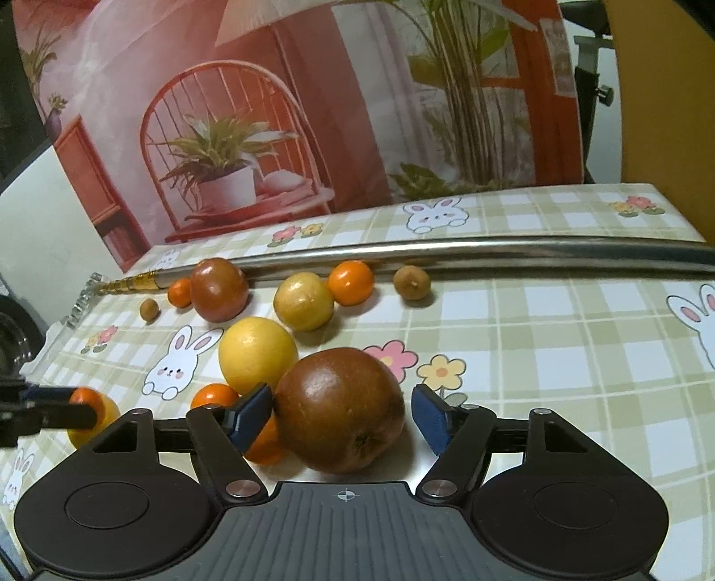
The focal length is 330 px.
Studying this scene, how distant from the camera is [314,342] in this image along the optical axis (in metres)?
0.258

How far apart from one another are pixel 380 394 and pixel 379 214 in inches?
12.21

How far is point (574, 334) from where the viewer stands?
0.180 meters

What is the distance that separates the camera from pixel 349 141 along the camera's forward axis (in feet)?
1.780

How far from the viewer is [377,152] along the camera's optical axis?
0.547m

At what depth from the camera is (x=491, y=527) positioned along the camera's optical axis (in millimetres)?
44

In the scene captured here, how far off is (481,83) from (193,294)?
52.3 centimetres

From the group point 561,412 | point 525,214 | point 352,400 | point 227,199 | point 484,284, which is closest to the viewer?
point 352,400

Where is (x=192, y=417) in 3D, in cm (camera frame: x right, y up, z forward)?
(-4.5, -3.1, 8.9)

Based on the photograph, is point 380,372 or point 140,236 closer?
point 380,372

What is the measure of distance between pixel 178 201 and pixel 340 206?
38.6 cm

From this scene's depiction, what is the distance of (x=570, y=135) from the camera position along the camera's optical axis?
16.51 inches

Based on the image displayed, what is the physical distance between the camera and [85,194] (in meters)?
0.683

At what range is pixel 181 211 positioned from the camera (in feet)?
2.305

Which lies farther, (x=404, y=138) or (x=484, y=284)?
(x=404, y=138)

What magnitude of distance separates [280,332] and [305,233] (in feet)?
0.758

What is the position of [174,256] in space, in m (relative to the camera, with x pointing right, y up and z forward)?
(-0.295, 0.098, 0.524)

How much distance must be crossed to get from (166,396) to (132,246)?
731 millimetres

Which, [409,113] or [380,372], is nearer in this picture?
[380,372]

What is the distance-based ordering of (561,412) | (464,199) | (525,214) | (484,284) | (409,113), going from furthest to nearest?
1. (409,113)
2. (464,199)
3. (525,214)
4. (484,284)
5. (561,412)

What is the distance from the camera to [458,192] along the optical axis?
56.0cm

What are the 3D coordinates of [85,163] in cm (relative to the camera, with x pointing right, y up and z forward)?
(-67.7, 39.3, 61.4)

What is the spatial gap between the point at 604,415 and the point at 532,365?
57 millimetres
